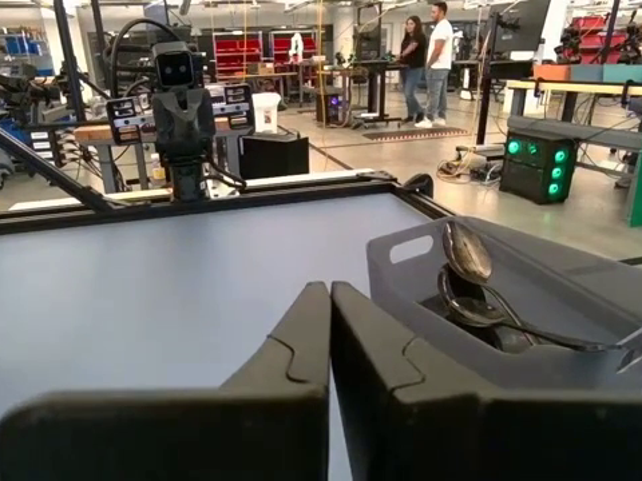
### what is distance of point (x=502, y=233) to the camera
Approximately 43 cm.

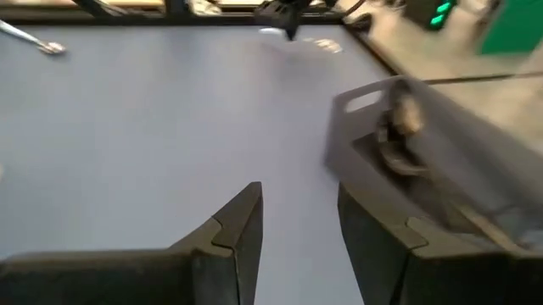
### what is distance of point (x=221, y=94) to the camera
Approximately 41 cm.

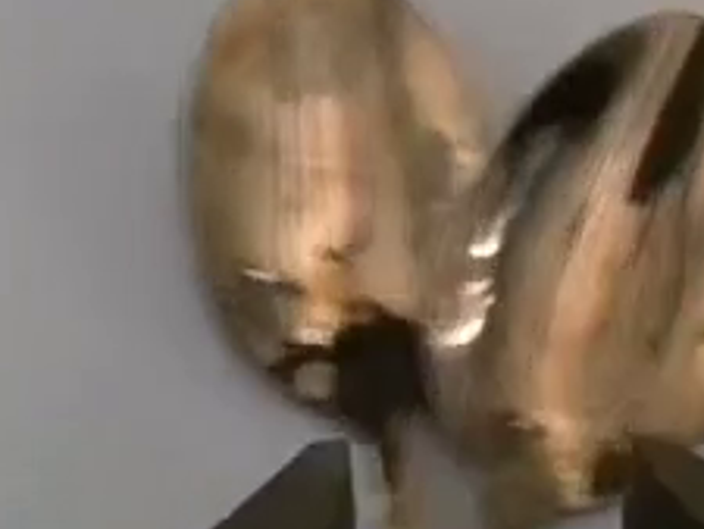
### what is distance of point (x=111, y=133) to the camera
Approximately 17 cm.

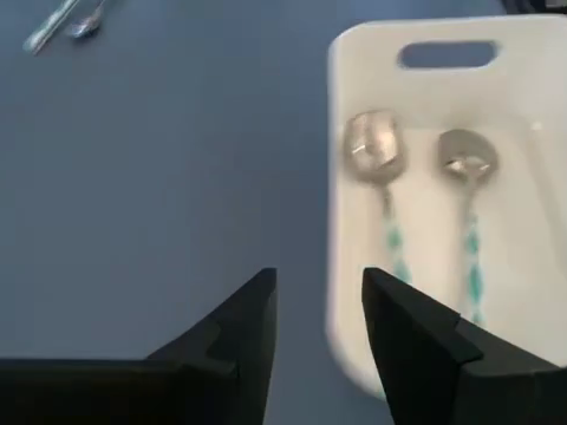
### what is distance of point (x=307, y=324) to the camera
Approximately 21 cm.

